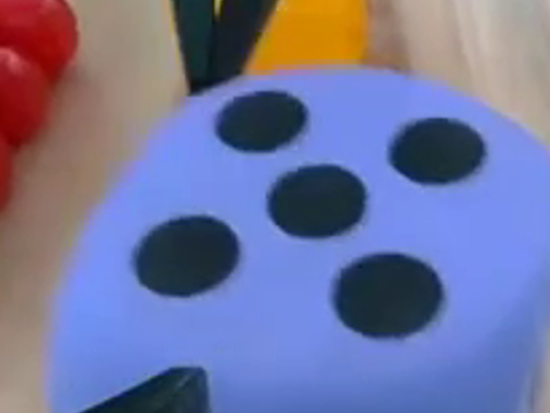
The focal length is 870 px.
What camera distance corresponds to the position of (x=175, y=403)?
0.099m

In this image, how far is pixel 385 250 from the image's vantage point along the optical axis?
0.134 meters

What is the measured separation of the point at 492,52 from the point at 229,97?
0.159 meters

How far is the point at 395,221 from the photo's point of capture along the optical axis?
0.138 meters

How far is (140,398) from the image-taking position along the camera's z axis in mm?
100

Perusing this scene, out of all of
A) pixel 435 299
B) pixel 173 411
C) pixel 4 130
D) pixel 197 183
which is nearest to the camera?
pixel 173 411

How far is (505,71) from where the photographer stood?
29.0 cm

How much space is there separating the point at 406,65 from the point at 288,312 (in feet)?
0.610

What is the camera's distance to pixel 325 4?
0.277 m

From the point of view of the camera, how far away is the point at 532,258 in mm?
132

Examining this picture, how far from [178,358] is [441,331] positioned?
38 millimetres

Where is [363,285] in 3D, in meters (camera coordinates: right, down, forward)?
(0.013, 0.012, 0.130)

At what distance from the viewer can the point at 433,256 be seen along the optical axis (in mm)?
133

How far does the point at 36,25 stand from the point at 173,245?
0.175 meters

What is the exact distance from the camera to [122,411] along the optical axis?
9.6 centimetres

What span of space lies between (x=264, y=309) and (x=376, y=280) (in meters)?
0.017

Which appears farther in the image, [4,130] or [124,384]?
[4,130]

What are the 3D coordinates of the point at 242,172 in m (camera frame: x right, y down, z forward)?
(-0.005, -0.005, 0.151)

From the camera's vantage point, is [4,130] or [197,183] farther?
[4,130]

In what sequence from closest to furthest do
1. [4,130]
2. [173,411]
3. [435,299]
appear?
[173,411], [435,299], [4,130]

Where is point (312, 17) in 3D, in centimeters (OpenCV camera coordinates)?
(1.3, -5.8, 27.5)

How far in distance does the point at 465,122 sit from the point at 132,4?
214 mm
